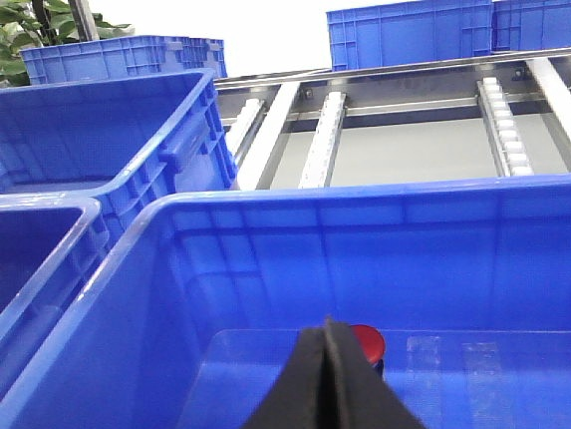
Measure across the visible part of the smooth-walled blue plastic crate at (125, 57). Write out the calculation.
Real size: about 65.9 cm
Edge pixels: (25, 62), (222, 55)
Apparent size = sqrt((222 - 25)^2 + (62 - 55)^2) = 197 px
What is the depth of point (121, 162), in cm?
77.2
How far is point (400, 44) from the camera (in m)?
1.24
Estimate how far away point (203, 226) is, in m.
0.41
